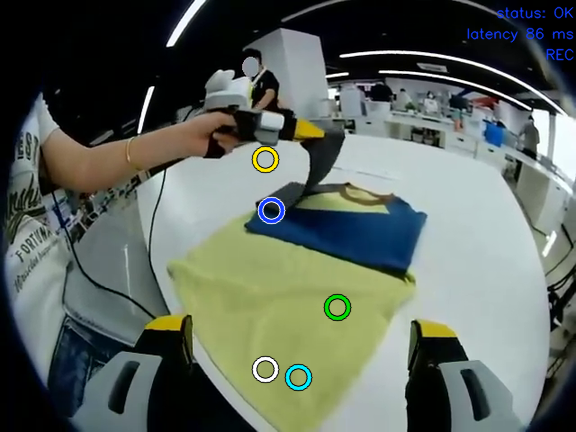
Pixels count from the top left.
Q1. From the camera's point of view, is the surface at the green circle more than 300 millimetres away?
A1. No.

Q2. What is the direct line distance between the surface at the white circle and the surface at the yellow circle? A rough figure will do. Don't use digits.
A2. Seven hundred ninety-nine millimetres.

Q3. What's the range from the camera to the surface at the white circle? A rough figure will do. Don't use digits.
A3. One hundred sixty-one millimetres.

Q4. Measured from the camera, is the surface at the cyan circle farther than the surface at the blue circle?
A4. No.

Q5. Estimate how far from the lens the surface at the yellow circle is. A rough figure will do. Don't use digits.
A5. Eight hundred one millimetres.

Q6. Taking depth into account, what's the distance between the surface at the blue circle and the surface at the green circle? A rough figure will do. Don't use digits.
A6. Two hundred fifty-three millimetres.

